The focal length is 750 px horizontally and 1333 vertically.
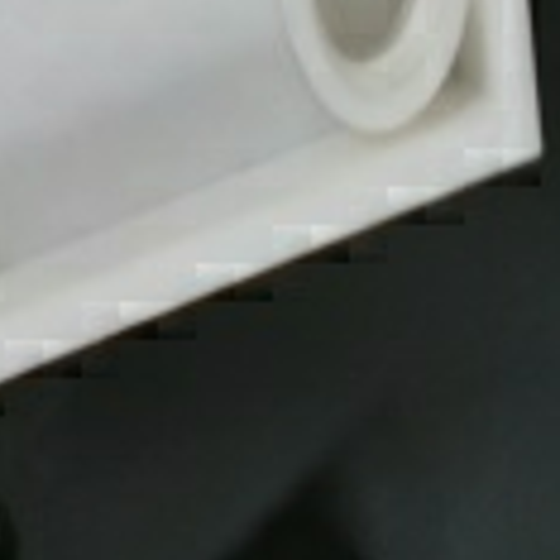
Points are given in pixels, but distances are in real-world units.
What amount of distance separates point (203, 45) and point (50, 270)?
4.1 centimetres

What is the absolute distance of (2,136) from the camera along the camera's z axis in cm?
15.8

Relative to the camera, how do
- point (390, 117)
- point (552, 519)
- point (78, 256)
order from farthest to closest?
point (552, 519)
point (78, 256)
point (390, 117)

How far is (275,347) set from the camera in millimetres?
170

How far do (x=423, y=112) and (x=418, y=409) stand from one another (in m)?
0.046

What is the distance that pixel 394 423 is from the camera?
17.4 cm

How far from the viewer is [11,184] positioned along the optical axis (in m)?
0.160

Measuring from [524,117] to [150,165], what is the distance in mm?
76

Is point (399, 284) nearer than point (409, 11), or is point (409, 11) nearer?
point (409, 11)

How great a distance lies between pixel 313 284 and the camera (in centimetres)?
16.8

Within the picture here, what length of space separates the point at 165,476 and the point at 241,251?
0.154 feet

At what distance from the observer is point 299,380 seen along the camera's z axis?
0.171 m

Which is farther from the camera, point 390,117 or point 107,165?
point 107,165

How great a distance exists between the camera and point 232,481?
17.4cm

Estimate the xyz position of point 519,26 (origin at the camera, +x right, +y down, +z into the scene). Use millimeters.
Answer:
(43, -26, 134)

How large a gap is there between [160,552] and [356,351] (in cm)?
5.1

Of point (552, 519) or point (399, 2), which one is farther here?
point (552, 519)

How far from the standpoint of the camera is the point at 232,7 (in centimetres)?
15.5

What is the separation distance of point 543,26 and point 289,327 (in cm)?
6.7

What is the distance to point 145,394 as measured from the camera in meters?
0.169

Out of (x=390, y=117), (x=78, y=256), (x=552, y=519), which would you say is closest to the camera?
(x=390, y=117)

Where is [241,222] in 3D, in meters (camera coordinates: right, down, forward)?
(-0.007, -0.006, 0.139)

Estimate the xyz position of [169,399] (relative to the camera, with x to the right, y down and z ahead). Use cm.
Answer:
(-2.4, 1.5, 17.0)
